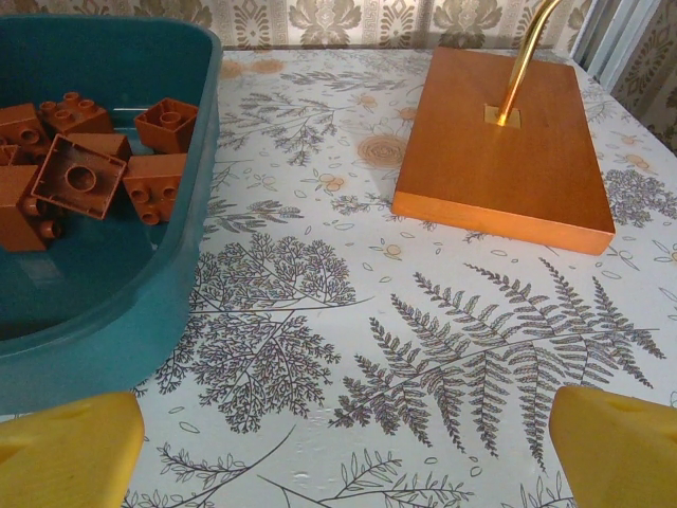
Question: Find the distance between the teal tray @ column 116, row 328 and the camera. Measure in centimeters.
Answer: 13.1cm

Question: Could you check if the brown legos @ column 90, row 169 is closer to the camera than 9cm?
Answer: No

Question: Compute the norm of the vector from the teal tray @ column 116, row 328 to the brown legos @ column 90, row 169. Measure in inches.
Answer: 4.3in

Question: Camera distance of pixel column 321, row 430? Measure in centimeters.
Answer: 16.3cm

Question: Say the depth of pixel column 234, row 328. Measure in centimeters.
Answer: 19.2cm

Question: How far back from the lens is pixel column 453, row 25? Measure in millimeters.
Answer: 411mm

